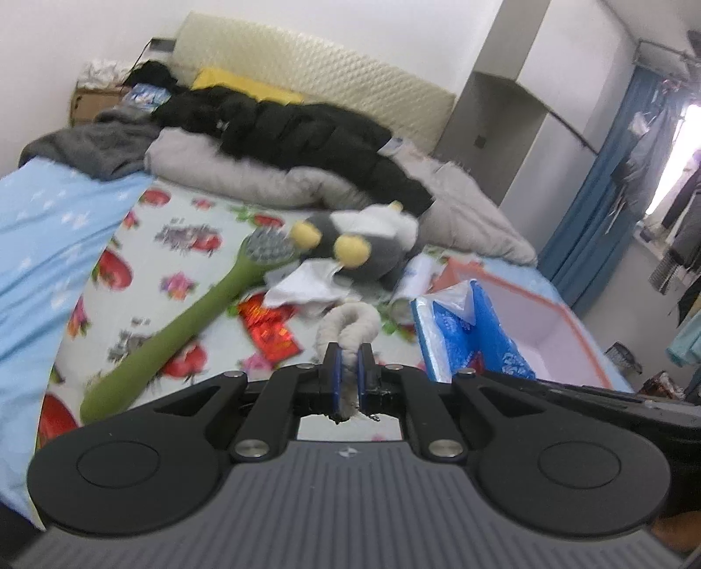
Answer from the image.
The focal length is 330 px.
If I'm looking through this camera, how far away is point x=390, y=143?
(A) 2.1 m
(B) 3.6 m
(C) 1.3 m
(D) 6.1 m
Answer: (C)
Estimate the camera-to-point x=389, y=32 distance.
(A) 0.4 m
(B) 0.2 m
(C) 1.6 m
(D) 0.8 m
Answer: (C)
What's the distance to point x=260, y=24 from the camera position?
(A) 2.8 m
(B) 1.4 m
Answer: (B)
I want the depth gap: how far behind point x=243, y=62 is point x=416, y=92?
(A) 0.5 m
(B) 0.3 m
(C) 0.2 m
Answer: (B)
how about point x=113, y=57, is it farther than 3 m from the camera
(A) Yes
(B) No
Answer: (B)
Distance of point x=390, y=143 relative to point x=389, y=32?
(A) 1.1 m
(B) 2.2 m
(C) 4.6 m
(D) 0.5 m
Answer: (A)
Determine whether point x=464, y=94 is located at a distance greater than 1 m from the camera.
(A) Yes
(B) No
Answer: (A)
